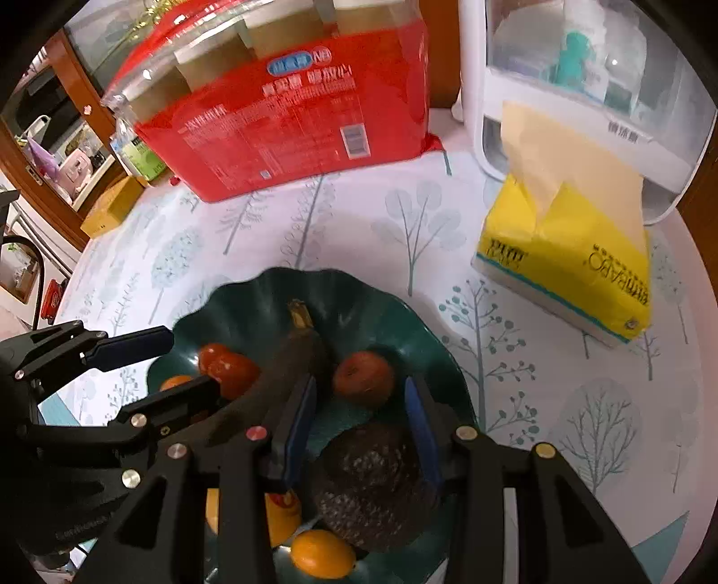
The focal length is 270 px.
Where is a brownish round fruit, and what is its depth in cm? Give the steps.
Pixel: (364, 380)
Edges: (339, 364), (394, 390)
Span in pixels = sqrt((394 - 339)**2 + (390 - 364)**2) = 61 px
Physical span ~ 3.3 cm
Depth = focal length * physical span / span in pixels = 270 * 3.3 / 61 = 14.6 cm
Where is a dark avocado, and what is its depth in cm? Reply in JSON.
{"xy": [373, 485], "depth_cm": 9.1}
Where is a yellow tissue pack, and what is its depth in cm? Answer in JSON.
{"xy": [570, 252], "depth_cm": 12.0}
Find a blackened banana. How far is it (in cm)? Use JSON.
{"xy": [287, 360], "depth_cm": 14.7}
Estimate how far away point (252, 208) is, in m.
0.262
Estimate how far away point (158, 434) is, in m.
0.080
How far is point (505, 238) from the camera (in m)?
0.142
